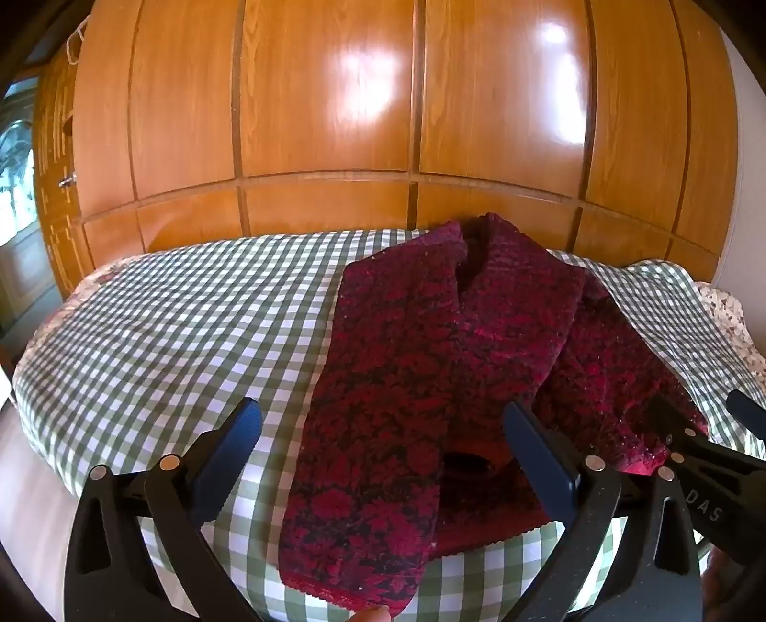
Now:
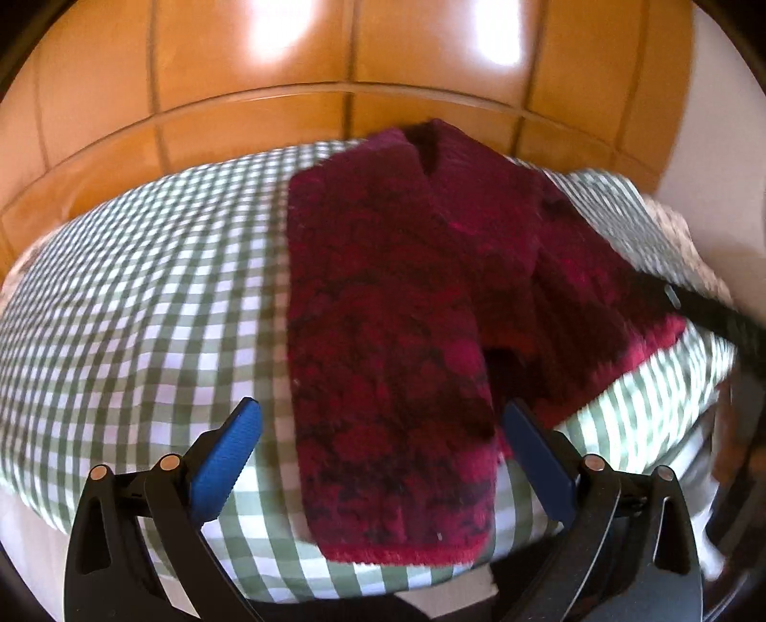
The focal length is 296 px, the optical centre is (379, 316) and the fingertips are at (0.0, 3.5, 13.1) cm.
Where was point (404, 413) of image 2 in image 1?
[365, 491]
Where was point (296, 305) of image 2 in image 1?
[321, 386]
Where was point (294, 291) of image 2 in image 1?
[324, 374]
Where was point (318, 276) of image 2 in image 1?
[345, 365]
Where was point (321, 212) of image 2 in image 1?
[365, 305]
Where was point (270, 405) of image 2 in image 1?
[282, 460]
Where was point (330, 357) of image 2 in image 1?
[330, 434]
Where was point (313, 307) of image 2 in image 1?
[332, 391]
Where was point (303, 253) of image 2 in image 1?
[340, 342]
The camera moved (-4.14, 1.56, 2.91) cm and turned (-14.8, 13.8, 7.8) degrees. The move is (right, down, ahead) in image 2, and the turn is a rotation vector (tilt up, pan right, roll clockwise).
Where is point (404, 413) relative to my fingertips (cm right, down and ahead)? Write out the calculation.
Match in image 1: (365, 491)
Lens distortion: large, but it mostly cancels out here
With the camera's turn undone = (365, 491) rotated by (14.8, -13.8, -7.8) degrees = (314, 408)
Parallax in x = 314 - 404 = -90 px
Pixels from centre = 314 - 379 = -65 px
Depth = (focal length · move right - pixels from centre · move ahead) / parallax = (296 · (-4.14) - (-65) · 2.91) / (-90) = (-1225.44 - (-189.15)) / (-90) = -1036.29 / (-90) = 11.5 cm
Right of the camera ≈ 1.0 cm
Down from the camera ≈ 4.0 cm
Offset = (right, down, depth) - fingertips = (1.0, 4.0, 11.5) - (0.0, 3.5, 13.1) = (1.0, 0.5, -1.6) cm
If I closed now, would that point be between the fingertips? yes
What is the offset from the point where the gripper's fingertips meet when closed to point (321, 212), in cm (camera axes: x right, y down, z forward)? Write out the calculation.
Match in image 1: (365, 305)
Lens distortion: small
With the camera's turn undone = (365, 305) rotated by (14.8, -13.8, -7.8) degrees = (282, 231)
Parallax in x = 282 - 321 = -39 px
Pixels from centre = 282 - 379 = -97 px
Depth = (focal length · move right - pixels from centre · move ahead) / parallax = (296 · (-4.14) - (-97) · 2.91) / (-39) = (-1225.44 - (-282.27)) / (-39) = -943.17 / (-39) = 24.2 cm
Right of the camera ≈ -5.0 cm
Down from the camera ≈ -9.0 cm
Offset = (right, down, depth) - fingertips = (-5.0, -9.0, 24.2) - (0.0, 3.5, 13.1) = (-5.0, -12.5, 11.1) cm
If I closed now, would that point be between the fingertips? no
